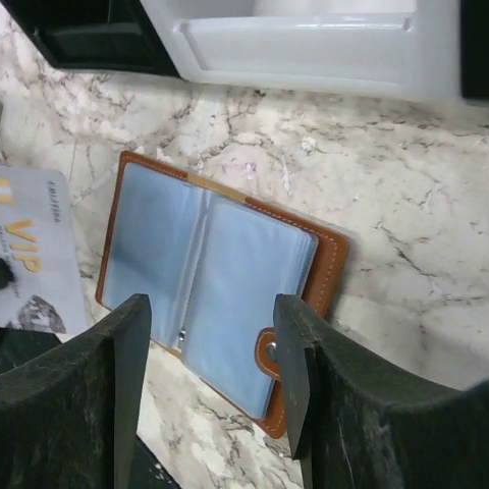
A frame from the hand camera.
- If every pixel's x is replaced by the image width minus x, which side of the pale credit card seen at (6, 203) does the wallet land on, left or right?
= left
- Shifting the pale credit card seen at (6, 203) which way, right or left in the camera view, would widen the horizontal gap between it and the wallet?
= left
